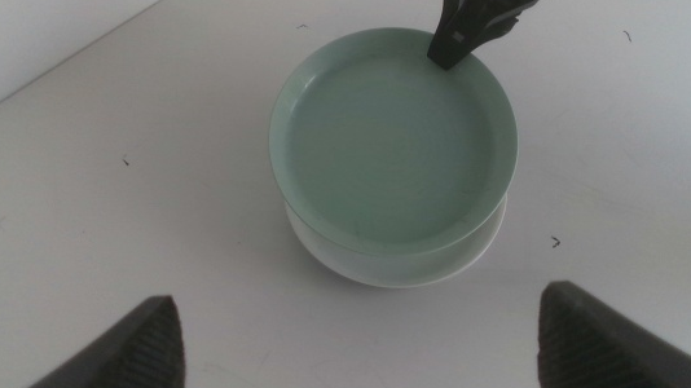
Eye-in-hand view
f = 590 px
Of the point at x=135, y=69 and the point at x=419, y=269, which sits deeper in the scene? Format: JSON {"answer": "point at x=135, y=69"}
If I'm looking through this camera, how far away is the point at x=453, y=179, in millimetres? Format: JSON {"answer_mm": 428}
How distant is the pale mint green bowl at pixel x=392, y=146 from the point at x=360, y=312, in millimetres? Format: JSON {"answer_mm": 134}
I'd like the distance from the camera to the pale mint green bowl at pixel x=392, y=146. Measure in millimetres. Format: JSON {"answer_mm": 444}
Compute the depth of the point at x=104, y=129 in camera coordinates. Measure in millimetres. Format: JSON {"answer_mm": 577}
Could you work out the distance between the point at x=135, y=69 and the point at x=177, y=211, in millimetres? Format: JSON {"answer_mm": 186}
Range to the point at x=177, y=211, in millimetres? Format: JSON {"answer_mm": 525}
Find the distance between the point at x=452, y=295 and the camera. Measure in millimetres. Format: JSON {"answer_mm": 470}
